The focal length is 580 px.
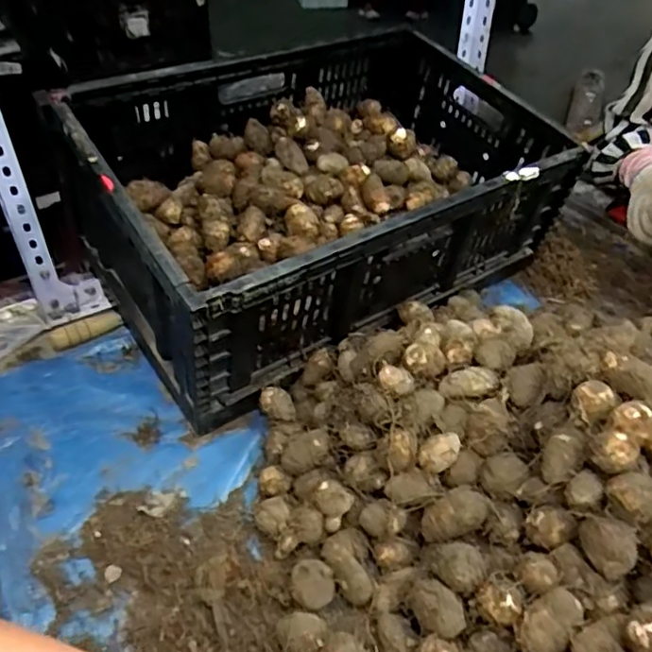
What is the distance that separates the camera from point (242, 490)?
0.63 m

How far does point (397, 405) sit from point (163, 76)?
540mm

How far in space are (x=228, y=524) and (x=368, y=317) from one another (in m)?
0.31

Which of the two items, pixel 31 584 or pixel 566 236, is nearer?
pixel 31 584

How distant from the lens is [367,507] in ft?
1.85

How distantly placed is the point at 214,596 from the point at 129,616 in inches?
3.02

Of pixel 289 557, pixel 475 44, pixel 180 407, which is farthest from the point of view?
pixel 475 44

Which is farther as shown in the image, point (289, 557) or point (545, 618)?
point (289, 557)

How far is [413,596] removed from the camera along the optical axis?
0.50 m

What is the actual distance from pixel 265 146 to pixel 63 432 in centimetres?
48.9

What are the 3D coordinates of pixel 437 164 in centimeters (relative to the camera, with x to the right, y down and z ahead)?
(17.7, -25.5, 92.2)

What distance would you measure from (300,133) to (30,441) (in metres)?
0.55

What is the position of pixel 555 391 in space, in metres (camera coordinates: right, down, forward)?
(0.213, 0.061, 0.542)

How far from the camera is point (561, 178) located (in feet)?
2.55

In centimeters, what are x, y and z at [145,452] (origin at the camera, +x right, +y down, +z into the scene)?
(-20.6, 14.4, 66.7)

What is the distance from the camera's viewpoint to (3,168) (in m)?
0.67

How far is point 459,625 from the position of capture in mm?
484

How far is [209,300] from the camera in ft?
1.72

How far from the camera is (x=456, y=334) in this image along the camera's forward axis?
0.60m

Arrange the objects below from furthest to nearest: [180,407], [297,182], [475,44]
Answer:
[475,44], [297,182], [180,407]

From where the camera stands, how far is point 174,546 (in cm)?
57.5

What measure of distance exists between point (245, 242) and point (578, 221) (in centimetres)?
62.2

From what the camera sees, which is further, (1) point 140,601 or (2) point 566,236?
(2) point 566,236
